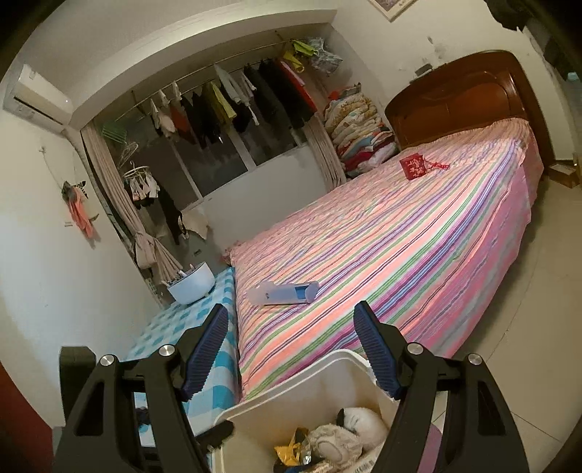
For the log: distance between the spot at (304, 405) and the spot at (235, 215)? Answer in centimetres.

Roughly 265.2 cm.

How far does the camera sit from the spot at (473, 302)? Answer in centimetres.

About 42.3 cm.

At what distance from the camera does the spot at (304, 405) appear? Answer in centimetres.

Maybe 24.7 cm.

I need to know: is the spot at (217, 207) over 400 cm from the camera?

No

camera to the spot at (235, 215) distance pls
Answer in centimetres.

272.7 cm or so.

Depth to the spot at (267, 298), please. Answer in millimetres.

The spot at (267, 298) sits about 441 mm away.

